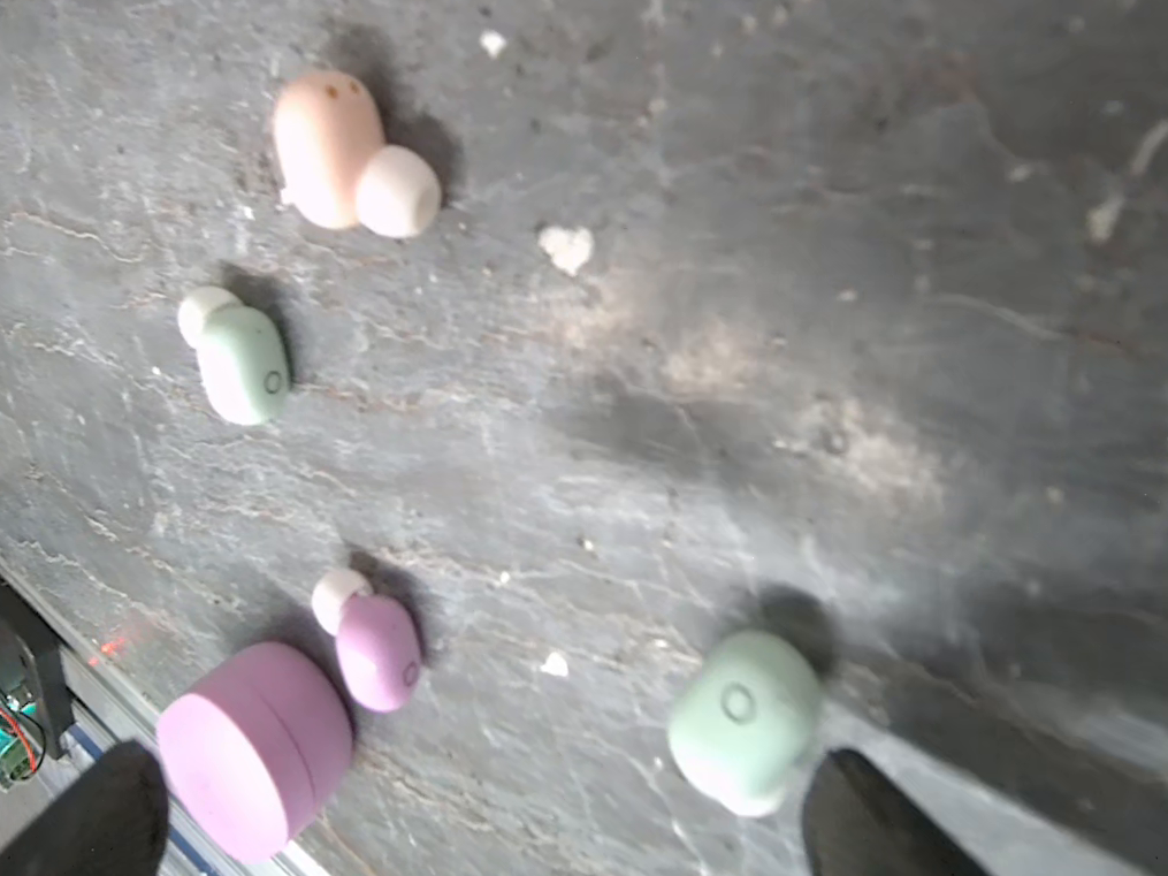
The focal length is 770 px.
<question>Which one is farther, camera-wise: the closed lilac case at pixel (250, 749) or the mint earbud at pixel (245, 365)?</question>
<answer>closed lilac case</answer>
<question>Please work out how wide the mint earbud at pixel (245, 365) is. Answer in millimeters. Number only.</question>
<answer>16</answer>
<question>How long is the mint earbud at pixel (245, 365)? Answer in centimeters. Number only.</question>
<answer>2.8</answer>
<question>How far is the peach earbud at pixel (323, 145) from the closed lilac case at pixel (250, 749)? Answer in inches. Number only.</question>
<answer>4.9</answer>
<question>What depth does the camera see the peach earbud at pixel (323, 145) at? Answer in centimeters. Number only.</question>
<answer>10.9</answer>
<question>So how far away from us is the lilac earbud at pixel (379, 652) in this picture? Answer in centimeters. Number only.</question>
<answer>14.8</answer>
